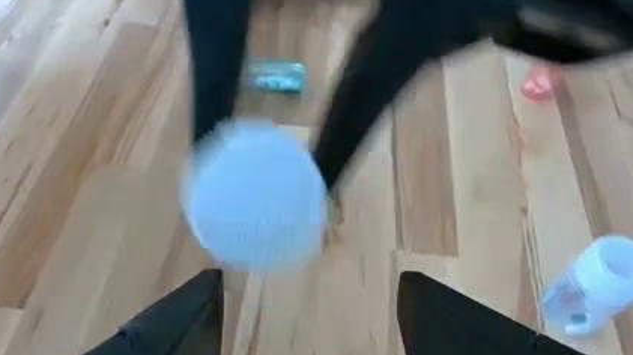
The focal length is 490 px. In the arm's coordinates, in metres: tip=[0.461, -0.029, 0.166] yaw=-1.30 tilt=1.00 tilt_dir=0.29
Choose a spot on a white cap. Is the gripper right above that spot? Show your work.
White cap: at (614, 267)
Where the gripper would land: (320, 295)
Offset right in the picture ≈ 0.160 m
Offset up in the picture ≈ 0.075 m
Picture right, in the arm's axes = (cos(yaw), sin(yaw)) = (cos(-1.30), sin(-1.30)) = (0.267, -0.964)
Picture up, in the arm's axes = (-sin(yaw), cos(yaw)) = (0.964, 0.267)
Move = offset right * picture right + offset up * picture up = 0.160 * (0.267, -0.964) + 0.075 * (0.964, 0.267) = (0.115, -0.134) m
Goal = tip + move = (0.461, -0.029) + (0.115, -0.134) = (0.576, -0.163) m
Length of the move = sqrt(0.115^2 + (-0.134)^2) = 0.177 m
Lined up (within 0.02 m)? 0.177 >= 0.02, so no
